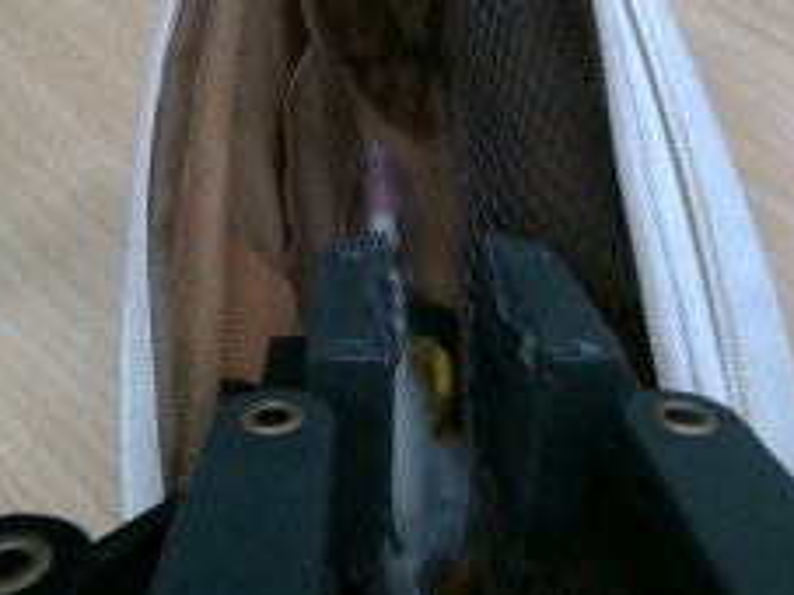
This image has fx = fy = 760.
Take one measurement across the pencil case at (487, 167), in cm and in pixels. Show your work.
Real size ≈ 8.4 cm
Opposite edges: (138, 175), (729, 163)
Size in the image = √((729 - 138)² + (175 - 163)²) = 591 px
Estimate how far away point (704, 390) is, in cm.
7.8
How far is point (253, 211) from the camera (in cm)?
11.4
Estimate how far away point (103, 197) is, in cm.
24.2
